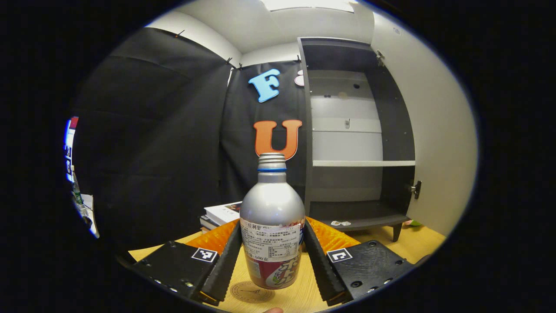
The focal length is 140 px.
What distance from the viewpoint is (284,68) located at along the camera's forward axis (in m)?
0.903

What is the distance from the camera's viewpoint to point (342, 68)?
0.544 meters

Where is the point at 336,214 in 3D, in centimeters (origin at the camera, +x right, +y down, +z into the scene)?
(19.0, 20.2, 37.3)

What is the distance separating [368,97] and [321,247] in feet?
2.524

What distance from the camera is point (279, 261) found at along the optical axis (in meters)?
0.083

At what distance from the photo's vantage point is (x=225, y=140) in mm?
836

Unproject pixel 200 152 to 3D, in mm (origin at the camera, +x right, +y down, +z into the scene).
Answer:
(-447, -32, 734)

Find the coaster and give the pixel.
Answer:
[250, 292]

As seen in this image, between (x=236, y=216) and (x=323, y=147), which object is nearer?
(x=236, y=216)

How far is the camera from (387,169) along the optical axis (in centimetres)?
43.3

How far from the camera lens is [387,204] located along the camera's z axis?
38.4 centimetres

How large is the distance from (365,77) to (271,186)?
0.869 meters

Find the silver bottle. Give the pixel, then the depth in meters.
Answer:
[272, 230], 0.087 meters

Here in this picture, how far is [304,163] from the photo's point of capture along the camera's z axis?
717mm

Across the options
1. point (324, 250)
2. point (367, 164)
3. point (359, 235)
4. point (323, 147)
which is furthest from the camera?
point (323, 147)

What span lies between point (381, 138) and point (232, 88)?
1.023 metres

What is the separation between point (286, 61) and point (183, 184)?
4.184ft

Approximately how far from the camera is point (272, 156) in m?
0.114

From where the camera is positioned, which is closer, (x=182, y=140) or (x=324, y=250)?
(x=324, y=250)
